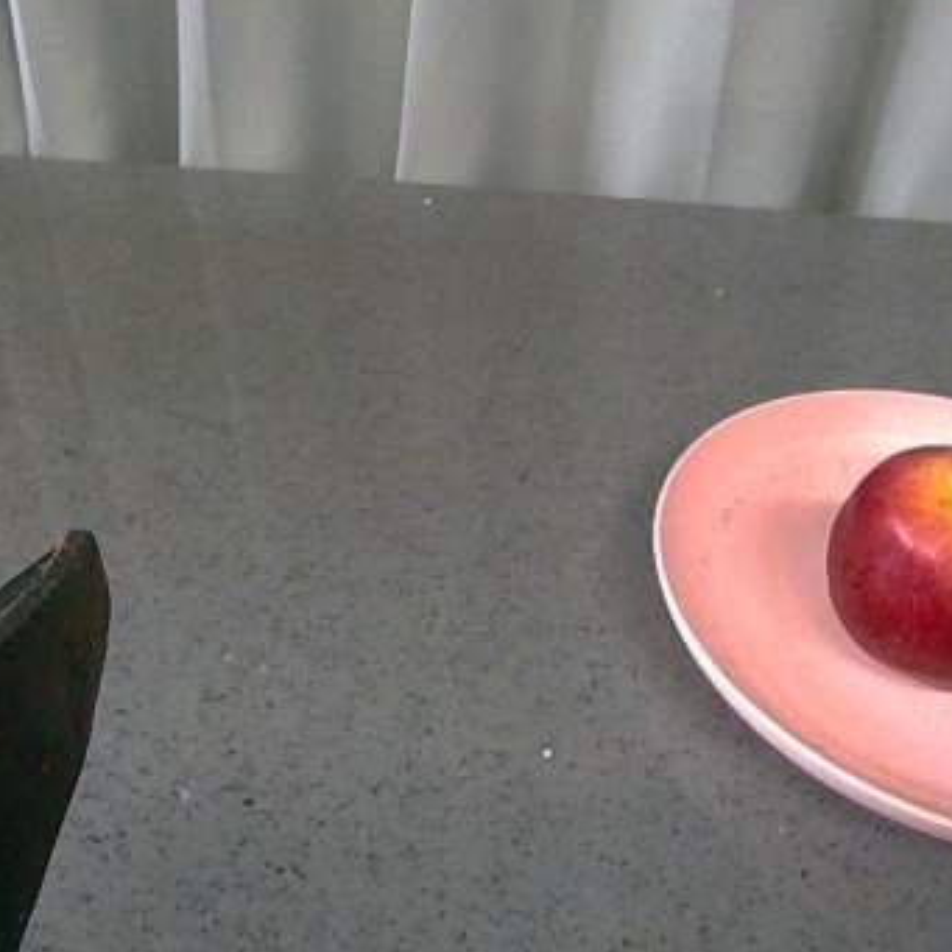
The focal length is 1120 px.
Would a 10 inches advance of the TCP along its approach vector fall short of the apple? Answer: Nope
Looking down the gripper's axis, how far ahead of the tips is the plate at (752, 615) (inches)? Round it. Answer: 9
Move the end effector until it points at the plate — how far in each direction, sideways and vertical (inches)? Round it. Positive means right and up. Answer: 4, -9
